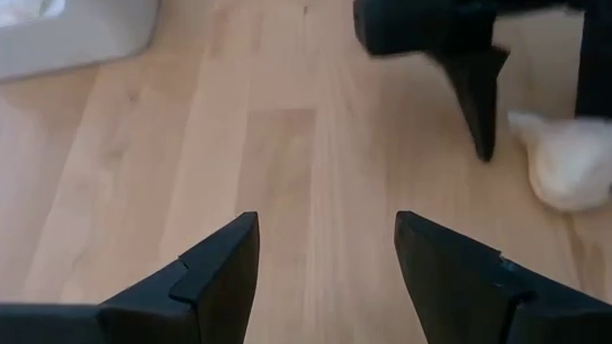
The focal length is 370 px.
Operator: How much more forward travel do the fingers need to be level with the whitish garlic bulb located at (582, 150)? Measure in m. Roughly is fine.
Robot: Roughly 0.08 meters.
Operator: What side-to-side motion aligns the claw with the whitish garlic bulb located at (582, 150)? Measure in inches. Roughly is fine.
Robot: Approximately 5 inches to the right.
